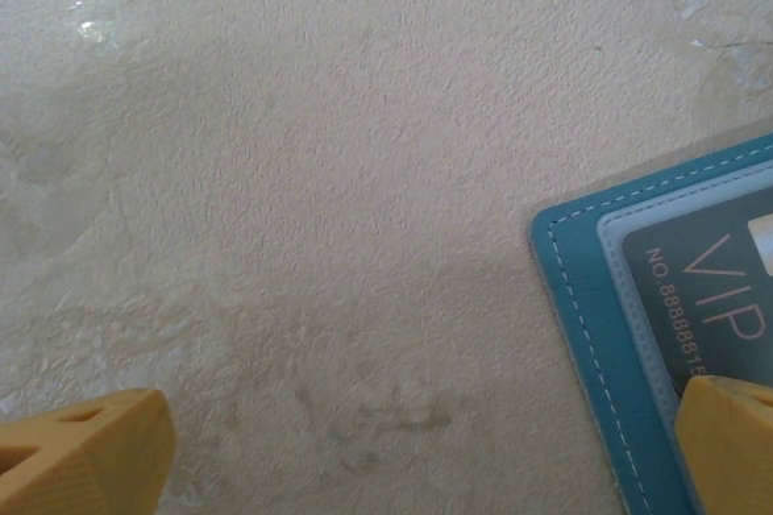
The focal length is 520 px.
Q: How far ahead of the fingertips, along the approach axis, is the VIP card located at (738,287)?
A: 1.0cm
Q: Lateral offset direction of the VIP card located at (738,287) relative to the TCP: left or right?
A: Right
